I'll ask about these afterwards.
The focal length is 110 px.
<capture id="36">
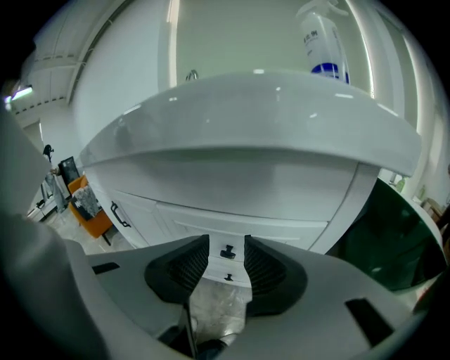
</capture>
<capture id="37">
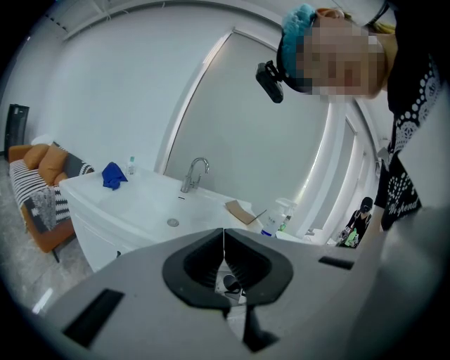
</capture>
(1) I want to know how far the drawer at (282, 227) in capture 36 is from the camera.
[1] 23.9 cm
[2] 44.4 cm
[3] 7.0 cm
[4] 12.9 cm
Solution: 4
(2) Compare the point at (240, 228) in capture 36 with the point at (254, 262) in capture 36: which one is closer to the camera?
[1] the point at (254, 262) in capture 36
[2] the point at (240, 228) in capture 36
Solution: 1
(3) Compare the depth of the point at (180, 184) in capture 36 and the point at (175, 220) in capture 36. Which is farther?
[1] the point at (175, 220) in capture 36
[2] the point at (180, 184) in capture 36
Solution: 1
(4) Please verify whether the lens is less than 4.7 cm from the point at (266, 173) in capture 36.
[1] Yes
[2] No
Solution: 2
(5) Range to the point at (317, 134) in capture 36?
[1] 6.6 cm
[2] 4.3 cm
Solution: 1
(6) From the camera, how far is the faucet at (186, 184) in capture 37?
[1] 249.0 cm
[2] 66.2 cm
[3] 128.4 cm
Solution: 2
